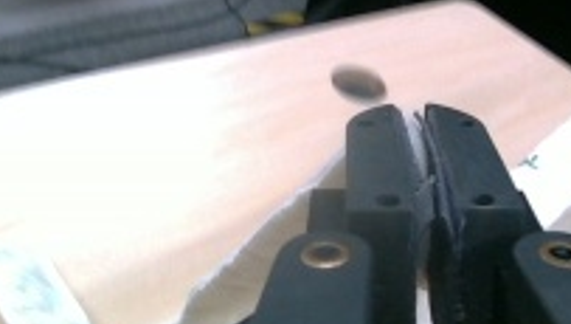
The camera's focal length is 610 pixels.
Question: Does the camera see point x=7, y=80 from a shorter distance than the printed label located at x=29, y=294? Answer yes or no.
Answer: no

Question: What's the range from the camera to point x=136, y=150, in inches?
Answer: 16.4 inches

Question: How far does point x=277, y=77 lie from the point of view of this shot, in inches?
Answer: 19.9 inches

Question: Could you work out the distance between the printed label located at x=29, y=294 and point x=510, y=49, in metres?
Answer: 0.500 metres

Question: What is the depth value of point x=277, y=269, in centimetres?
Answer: 7.1 centimetres

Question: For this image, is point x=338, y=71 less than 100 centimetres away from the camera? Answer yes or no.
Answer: yes

